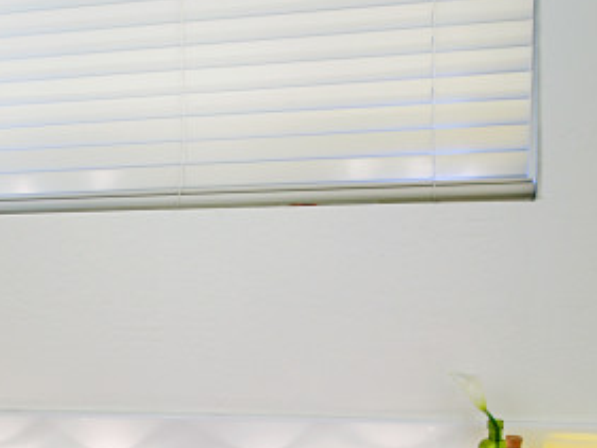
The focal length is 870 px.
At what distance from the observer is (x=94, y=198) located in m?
2.00

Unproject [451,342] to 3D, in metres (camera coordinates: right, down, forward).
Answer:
(0.30, 0.25, 1.86)

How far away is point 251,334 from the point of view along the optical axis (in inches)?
74.2

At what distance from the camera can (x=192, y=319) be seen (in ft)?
6.21

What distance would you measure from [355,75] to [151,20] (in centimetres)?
48

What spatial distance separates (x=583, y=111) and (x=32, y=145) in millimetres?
1181

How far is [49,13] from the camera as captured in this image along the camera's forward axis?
2.06 metres

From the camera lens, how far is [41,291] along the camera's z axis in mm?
1914

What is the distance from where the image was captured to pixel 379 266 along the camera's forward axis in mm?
1880

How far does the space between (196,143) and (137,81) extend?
20cm

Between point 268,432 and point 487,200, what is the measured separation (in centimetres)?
66

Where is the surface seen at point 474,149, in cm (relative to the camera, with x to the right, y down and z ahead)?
(35, -14, 196)

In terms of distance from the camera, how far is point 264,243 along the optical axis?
6.24 feet

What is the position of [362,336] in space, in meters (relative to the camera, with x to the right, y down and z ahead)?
(0.13, 0.24, 1.87)

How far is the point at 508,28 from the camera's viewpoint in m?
1.99

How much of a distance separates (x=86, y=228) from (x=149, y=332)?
0.91 ft

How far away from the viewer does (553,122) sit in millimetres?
1916

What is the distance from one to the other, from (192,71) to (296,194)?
14.5 inches
